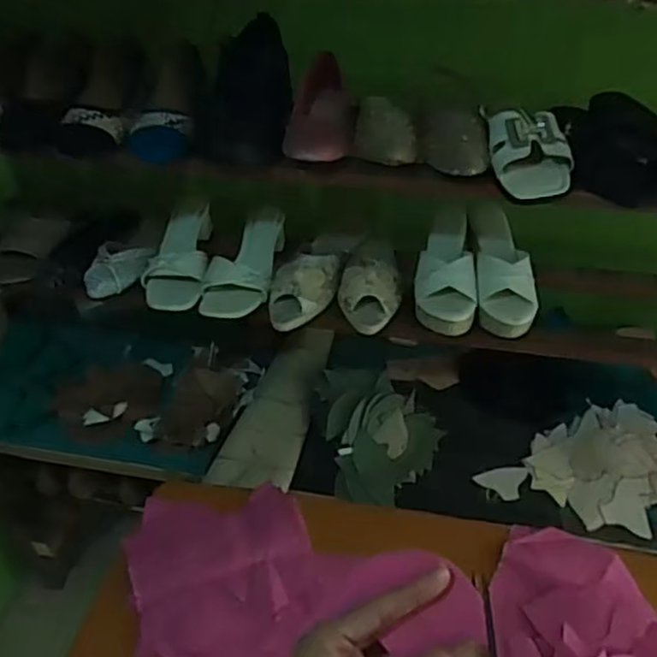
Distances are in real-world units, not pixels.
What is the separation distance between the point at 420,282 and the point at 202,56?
43.4 cm

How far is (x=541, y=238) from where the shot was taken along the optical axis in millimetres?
1270

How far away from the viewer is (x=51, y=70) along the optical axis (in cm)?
86.9

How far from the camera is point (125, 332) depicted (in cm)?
122.9

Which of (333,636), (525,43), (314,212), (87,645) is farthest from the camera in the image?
(314,212)

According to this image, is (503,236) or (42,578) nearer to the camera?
(503,236)

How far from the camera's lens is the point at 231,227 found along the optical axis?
1132 millimetres

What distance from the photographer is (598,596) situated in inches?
30.92

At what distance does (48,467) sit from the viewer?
4.085 ft

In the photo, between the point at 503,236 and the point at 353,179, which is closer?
the point at 353,179

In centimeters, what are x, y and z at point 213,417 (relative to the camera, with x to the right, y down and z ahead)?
(-18.7, 14.4, 110.2)

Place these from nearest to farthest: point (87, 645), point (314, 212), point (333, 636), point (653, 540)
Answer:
point (333, 636)
point (87, 645)
point (653, 540)
point (314, 212)

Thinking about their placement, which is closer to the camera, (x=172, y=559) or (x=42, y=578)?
(x=172, y=559)

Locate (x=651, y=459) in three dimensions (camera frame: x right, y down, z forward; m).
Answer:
(0.464, 0.189, 0.974)

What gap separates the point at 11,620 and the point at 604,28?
1582 mm

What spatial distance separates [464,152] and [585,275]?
16.35 inches

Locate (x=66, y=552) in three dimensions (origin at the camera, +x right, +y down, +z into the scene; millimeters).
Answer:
(-596, 509, 1542)

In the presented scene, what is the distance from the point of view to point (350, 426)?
40.37 inches

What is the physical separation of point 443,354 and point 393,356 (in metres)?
0.087

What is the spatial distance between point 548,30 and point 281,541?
0.843m

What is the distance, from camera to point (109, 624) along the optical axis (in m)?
0.737

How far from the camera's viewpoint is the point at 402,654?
0.387 metres

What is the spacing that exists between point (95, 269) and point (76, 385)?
0.794ft
